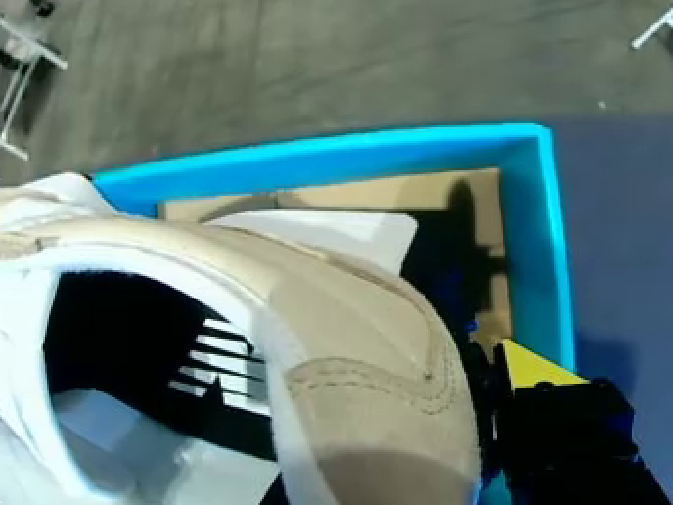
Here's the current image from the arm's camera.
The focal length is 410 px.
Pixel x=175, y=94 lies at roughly 1278 millimetres from the camera.
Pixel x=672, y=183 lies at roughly 322 millimetres from the camera.
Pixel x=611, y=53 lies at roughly 991 millimetres from the camera.
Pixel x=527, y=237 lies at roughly 278 millimetres from the camera.
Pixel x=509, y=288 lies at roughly 355 millimetres from the camera.
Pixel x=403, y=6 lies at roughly 1115 millimetres from the camera.
